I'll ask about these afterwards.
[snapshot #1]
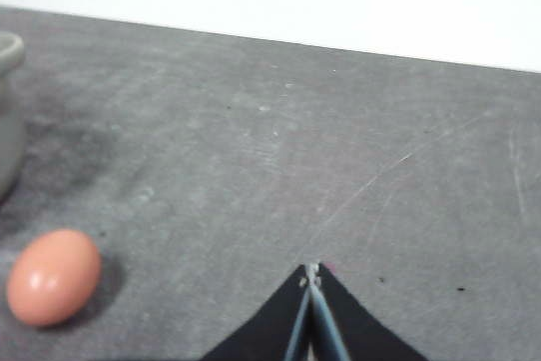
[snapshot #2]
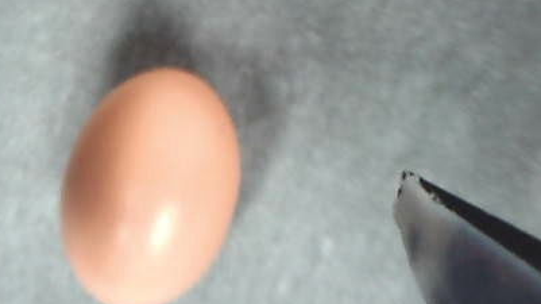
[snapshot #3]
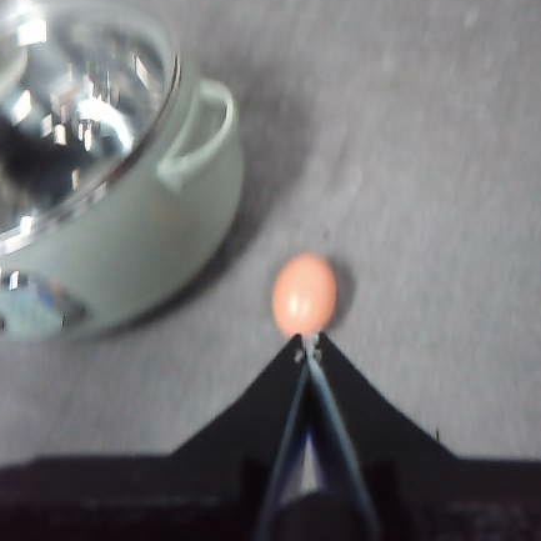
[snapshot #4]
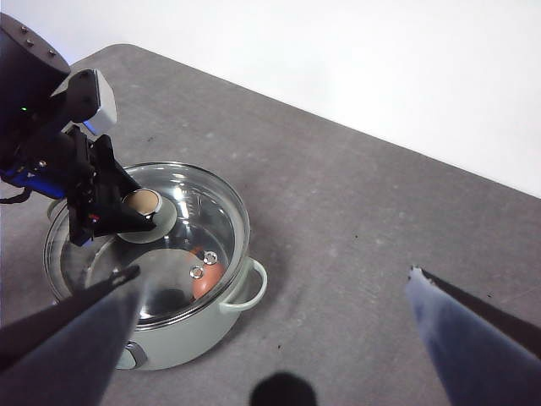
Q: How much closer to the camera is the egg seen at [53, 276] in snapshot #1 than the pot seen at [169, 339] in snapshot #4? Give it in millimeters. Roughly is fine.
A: 178
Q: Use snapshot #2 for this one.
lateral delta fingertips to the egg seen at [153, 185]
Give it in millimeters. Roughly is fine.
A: 8 left
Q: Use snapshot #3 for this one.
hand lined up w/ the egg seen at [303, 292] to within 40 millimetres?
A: No
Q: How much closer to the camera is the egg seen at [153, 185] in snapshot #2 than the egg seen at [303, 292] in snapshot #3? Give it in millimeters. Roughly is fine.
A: 227
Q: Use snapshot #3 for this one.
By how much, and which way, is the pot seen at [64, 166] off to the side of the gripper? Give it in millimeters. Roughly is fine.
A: 213 left
